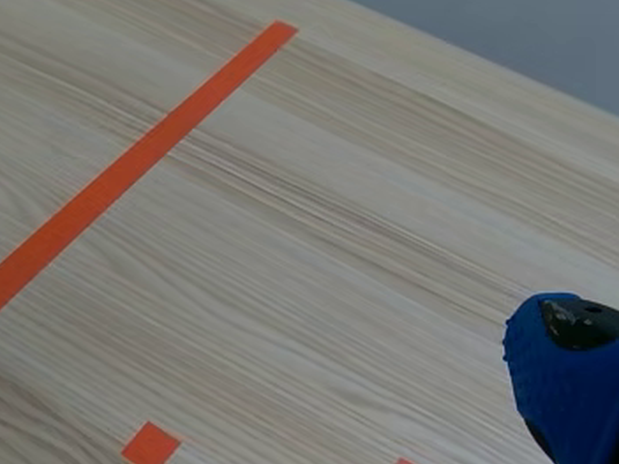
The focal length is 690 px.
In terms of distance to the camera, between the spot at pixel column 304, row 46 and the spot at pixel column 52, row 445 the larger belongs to the spot at pixel column 304, row 46.
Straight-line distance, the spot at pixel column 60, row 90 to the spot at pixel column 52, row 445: 24.1 cm.
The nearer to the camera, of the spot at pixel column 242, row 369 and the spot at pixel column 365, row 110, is the spot at pixel column 242, row 369.
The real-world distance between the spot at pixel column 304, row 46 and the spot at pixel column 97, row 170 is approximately 18.8 cm.
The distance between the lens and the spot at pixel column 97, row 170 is 40.3 cm.
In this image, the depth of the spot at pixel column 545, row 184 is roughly 45.3 cm.
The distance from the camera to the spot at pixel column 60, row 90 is 44.3 cm.
